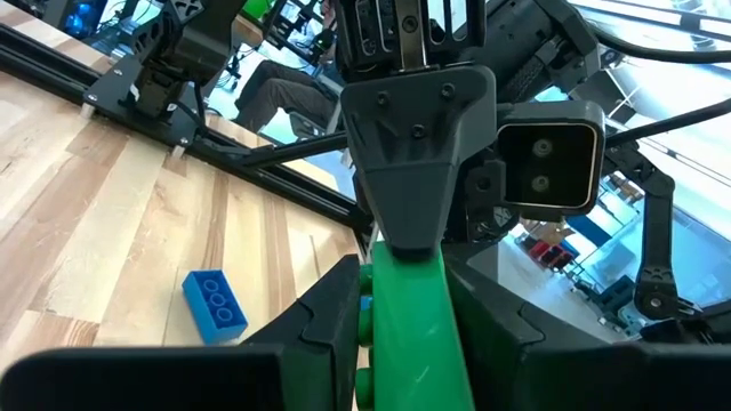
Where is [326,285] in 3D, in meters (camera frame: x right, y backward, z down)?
(-0.009, -0.082, 0.017)

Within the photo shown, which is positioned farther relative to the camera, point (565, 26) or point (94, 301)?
point (94, 301)

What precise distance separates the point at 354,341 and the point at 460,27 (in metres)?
0.13

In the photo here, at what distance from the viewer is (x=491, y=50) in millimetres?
217

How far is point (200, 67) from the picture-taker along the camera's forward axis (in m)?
0.45

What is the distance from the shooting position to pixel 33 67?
418 millimetres

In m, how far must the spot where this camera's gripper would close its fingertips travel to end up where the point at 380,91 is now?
0.07

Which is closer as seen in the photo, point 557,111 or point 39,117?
point 557,111

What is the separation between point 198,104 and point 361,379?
54.2cm

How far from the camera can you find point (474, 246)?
0.17 meters

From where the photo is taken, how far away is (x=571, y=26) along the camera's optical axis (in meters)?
0.21

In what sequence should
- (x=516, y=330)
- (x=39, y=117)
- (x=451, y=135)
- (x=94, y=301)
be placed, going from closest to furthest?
(x=516, y=330)
(x=451, y=135)
(x=94, y=301)
(x=39, y=117)

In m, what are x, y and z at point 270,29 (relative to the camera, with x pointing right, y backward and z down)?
(-0.459, -1.726, -0.844)

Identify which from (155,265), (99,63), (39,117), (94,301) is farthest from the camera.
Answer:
(99,63)

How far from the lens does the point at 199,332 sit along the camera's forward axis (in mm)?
313

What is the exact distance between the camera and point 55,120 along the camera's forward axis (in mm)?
400

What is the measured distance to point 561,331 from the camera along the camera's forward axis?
62mm

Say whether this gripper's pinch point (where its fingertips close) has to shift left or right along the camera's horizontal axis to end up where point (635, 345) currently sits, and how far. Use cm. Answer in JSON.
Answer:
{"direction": "right", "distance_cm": 1.7}

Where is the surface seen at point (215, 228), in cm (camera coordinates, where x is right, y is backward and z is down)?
(-17.8, -43.0, 2.3)

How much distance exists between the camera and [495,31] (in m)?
0.22

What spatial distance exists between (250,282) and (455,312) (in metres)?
0.35

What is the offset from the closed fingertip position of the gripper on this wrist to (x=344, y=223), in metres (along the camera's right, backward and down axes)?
(-0.052, -0.545, 0.006)

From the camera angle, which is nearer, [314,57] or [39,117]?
[39,117]

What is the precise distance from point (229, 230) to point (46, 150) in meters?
0.19

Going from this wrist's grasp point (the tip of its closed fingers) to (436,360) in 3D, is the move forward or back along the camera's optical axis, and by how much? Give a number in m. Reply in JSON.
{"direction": "back", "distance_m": 0.034}

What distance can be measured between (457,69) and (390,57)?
0.03 meters

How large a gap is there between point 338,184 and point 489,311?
71.6 cm
